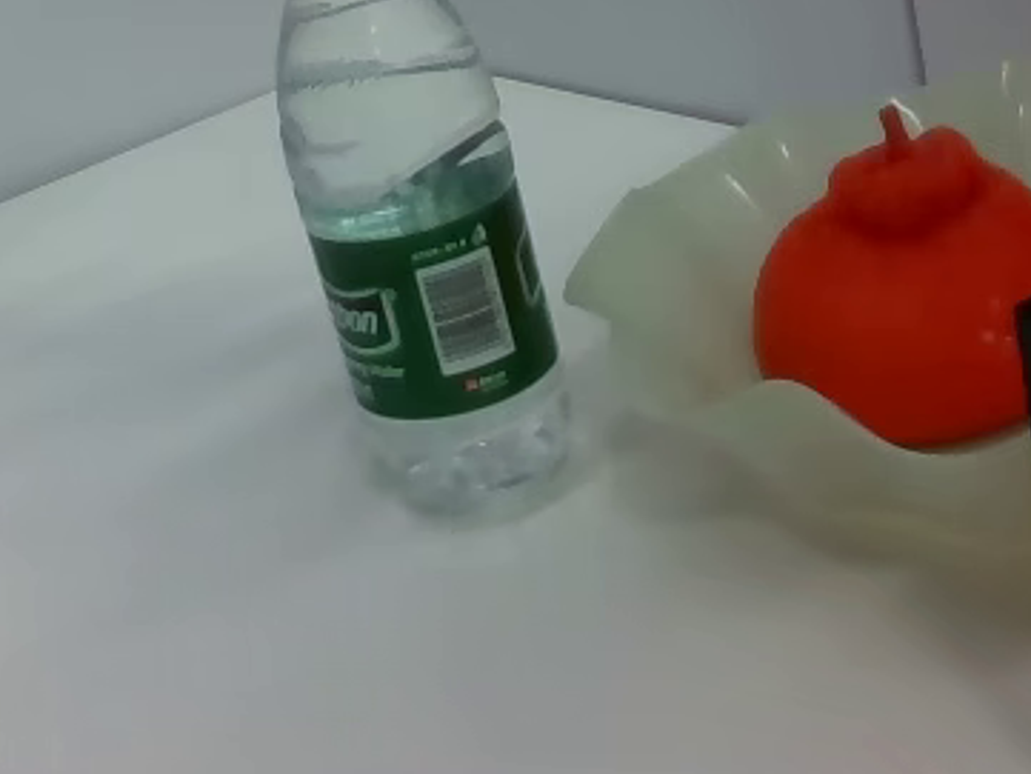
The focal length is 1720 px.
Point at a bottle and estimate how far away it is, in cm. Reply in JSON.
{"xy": [386, 98], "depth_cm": 44.9}
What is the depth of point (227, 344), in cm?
64.3
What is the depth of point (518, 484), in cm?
48.4
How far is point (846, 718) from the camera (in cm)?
36.9
